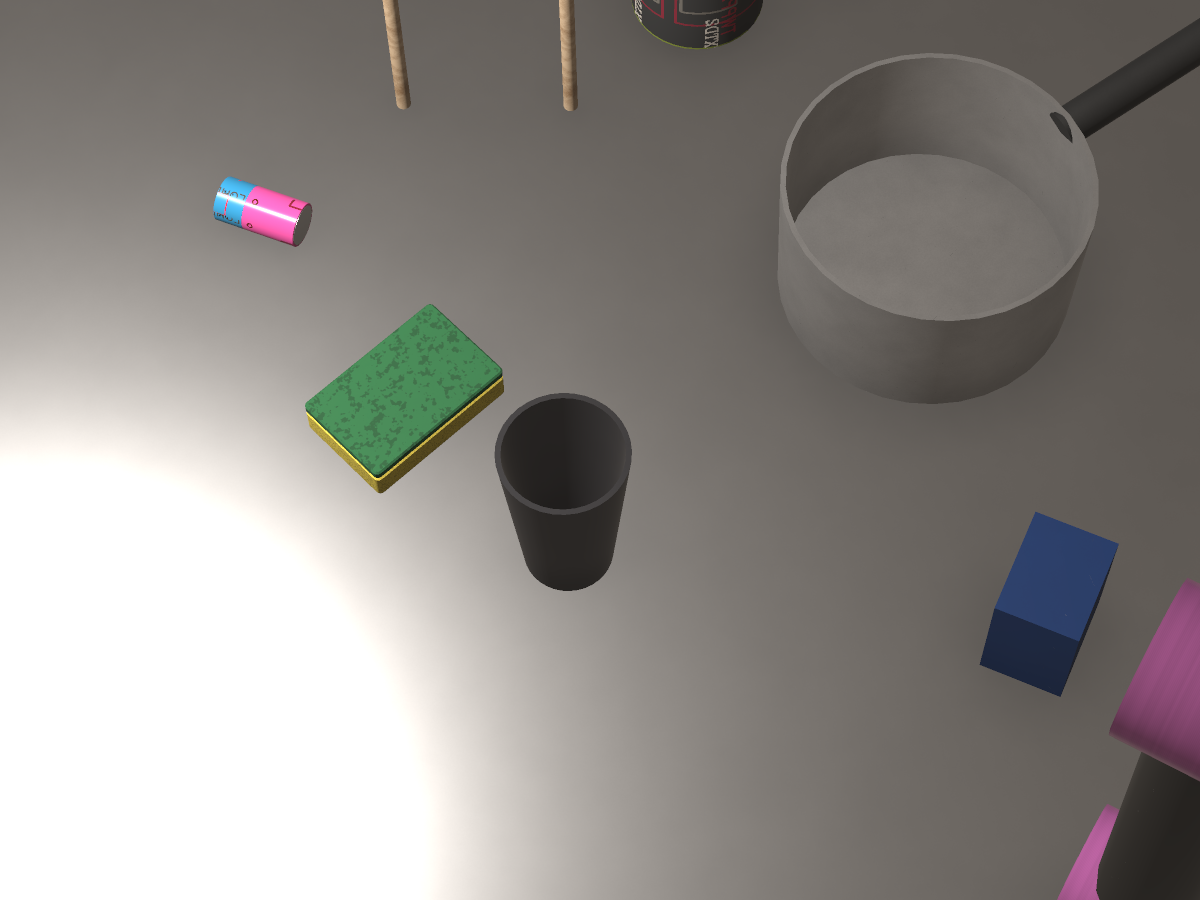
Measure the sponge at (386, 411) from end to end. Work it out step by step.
True size: about 9.7 cm
Edges: (337, 453), (472, 341)
Apparent size = sqrt((472 - 337)^2 + (453 - 341)^2) = 175 px
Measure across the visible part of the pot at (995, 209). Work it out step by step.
True size: about 17.6 cm
Edges: (977, 59), (1017, 377)
Apparent size = sqrt((1017 - 977)^2 + (377 - 59)^2) = 321 px
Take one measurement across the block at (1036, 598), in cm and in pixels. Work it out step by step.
True size: about 4.6 cm
Edges: (1004, 586), (1090, 620)
Apparent size = sqrt((1090 - 1004)^2 + (620 - 586)^2) = 92 px
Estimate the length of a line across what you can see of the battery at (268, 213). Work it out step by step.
True size: about 5.5 cm
Edges: (216, 195), (308, 227)
Apparent size = sqrt((308 - 216)^2 + (227 - 195)^2) = 97 px
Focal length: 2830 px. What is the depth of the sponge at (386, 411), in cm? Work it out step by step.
Depth = focal length * true size / apparent size = 2830 * 9.7 / 175 = 156.9 cm
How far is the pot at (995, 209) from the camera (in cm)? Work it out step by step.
Depth = focal length * true size / apparent size = 2830 * 17.6 / 321 = 155.2 cm
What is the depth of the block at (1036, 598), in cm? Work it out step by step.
Depth = focal length * true size / apparent size = 2830 * 4.6 / 92 = 141.5 cm
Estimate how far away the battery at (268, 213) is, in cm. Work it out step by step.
Depth = focal length * true size / apparent size = 2830 * 5.5 / 97 = 160.5 cm
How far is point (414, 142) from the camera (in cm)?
164.3
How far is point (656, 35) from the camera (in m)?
1.666
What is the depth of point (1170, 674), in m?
0.957
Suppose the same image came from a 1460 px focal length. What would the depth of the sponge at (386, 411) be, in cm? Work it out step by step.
Depth = focal length * true size / apparent size = 1460 * 9.7 / 175 = 80.9 cm
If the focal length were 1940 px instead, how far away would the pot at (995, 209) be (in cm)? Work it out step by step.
Depth = focal length * true size / apparent size = 1940 * 17.6 / 321 = 106.4 cm
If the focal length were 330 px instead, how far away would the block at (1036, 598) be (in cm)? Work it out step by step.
Depth = focal length * true size / apparent size = 330 * 4.6 / 92 = 16.5 cm
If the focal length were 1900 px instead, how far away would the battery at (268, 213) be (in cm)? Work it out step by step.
Depth = focal length * true size / apparent size = 1900 * 5.5 / 97 = 107.7 cm
